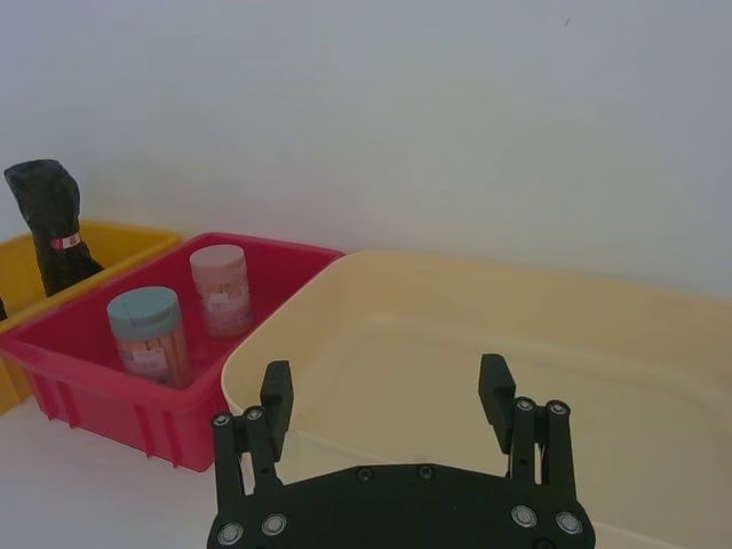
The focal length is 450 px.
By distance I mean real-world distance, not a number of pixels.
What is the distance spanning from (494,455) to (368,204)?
25.5cm

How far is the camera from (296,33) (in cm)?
40.5

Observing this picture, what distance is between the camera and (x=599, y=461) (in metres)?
0.308

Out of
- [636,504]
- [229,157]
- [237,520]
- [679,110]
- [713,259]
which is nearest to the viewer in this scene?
[237,520]

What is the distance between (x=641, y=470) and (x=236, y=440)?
0.288 metres

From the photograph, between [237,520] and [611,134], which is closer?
[237,520]

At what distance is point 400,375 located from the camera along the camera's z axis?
0.390m

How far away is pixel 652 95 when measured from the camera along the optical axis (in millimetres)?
348

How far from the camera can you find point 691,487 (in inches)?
11.40

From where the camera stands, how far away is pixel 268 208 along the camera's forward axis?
19.11 inches

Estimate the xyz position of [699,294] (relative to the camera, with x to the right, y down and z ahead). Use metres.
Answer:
(0.270, 0.016, 0.361)

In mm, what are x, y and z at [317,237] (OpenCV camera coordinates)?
(-53, -40, 482)

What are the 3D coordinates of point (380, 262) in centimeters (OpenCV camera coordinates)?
(1.3, -1.2, 44.4)

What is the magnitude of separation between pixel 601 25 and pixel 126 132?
475 mm

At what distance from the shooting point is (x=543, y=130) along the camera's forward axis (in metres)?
0.380

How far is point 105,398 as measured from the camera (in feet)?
0.969

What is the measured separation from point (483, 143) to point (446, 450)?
25.8 centimetres

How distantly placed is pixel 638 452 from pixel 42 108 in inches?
26.79

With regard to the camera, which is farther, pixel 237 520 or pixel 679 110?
pixel 679 110

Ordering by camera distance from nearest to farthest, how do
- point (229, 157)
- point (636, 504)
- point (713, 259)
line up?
1. point (636, 504)
2. point (713, 259)
3. point (229, 157)

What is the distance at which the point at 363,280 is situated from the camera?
44.6cm

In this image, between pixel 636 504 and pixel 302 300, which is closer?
pixel 636 504

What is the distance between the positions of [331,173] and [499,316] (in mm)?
215
